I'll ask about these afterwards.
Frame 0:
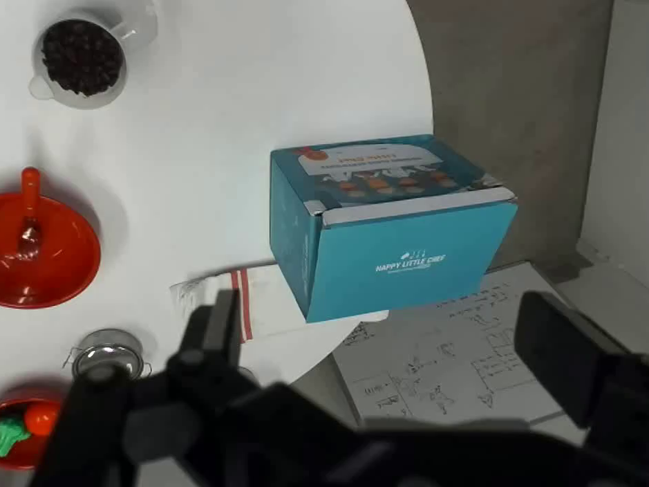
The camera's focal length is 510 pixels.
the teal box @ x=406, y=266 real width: 300mm
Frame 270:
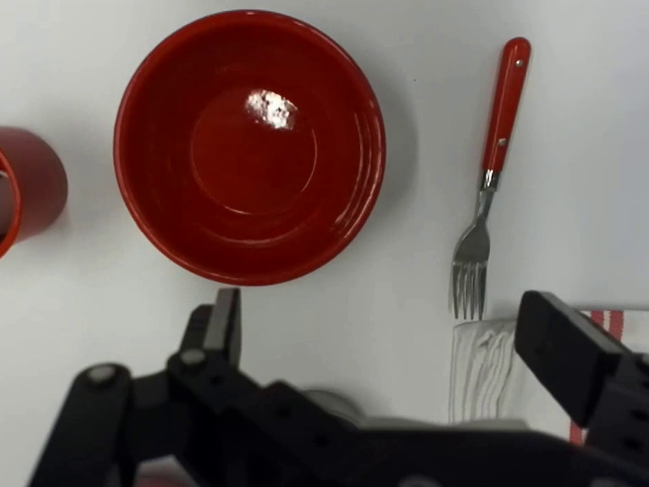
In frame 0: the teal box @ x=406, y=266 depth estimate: 571mm
